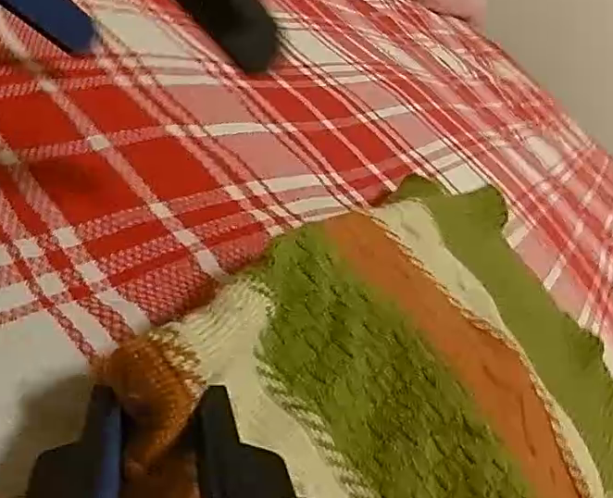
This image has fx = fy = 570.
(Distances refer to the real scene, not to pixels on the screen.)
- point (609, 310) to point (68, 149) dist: 416 mm
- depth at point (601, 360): 276 mm
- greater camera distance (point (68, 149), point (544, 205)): Point (544, 205)
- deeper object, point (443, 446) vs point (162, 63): Point (162, 63)
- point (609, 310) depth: 418 mm
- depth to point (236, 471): 91 mm
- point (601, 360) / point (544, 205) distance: 218 mm
